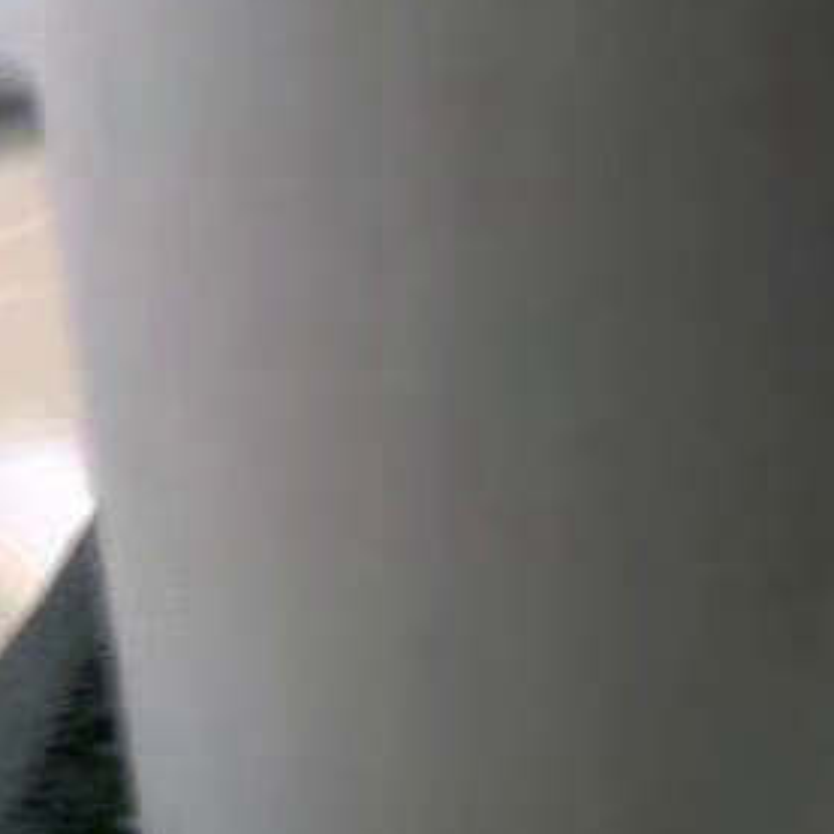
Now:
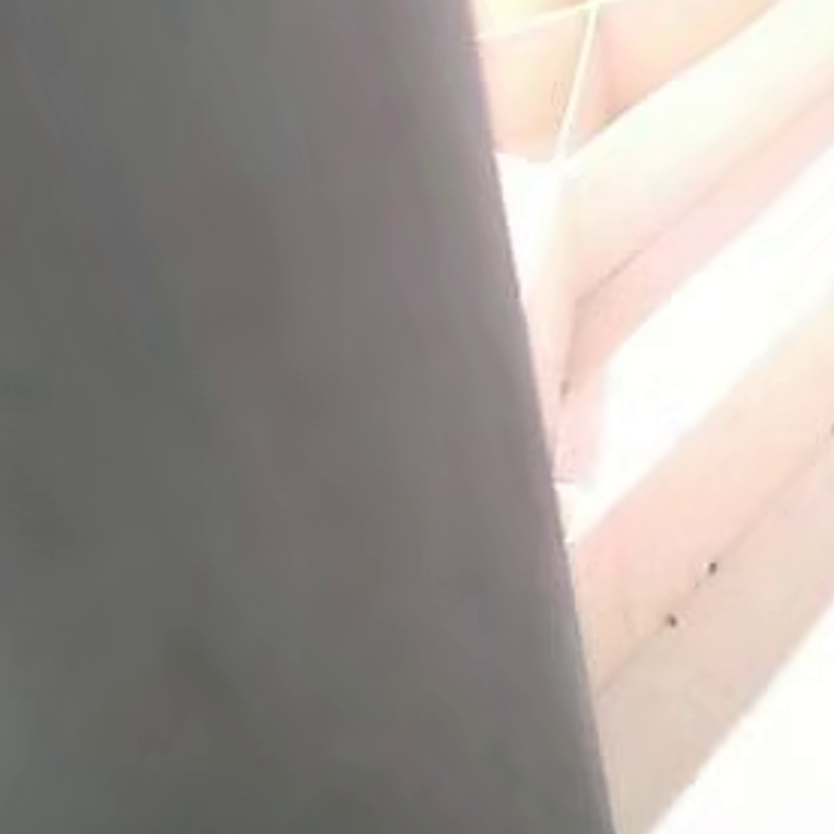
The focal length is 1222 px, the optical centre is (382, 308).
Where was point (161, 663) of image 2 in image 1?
out of view
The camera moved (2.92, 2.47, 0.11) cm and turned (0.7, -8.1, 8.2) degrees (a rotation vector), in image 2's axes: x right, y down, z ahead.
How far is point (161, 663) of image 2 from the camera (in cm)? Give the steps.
Same point in image 1: out of view, so can't triangulate
Estimated depth ≈ 5.5 cm
